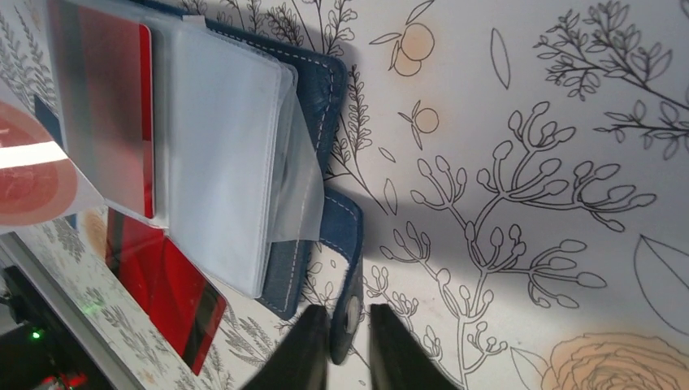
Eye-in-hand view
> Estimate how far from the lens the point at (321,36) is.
~10.5 centimeters
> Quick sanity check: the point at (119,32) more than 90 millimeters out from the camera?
yes
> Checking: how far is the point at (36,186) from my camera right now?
~12.1 centimeters
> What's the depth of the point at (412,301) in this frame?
~11.6 centimeters
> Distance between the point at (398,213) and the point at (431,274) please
~2.2 centimeters
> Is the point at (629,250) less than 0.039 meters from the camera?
no
